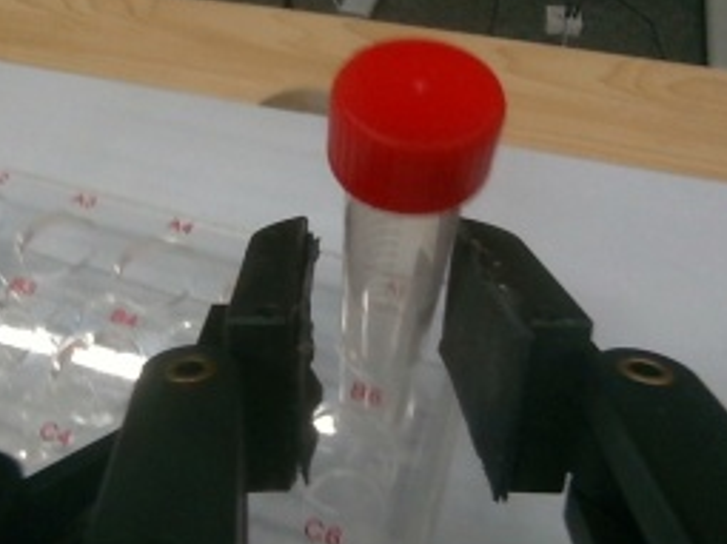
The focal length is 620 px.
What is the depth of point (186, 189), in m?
0.235
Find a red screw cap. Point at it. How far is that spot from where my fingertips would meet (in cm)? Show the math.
Where the fingertips would meet: pixel (367, 274), depth ≈ 11.2 cm
Red screw cap: pixel (417, 92), depth ≈ 7.1 cm
Forward = object depth - fingertip depth = 7.1 - 11.2 = -4.1 cm
Right of the fingertips ≈ 0.3 cm
Down from the fingertips ≈ -2.3 cm
Straight-line distance = √(forward² + right² + down²) = √((-4.1)² + 0.3² + (-2.3)²) = 4.7 cm
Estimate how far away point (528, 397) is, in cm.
7.2
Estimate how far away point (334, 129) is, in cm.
6.4
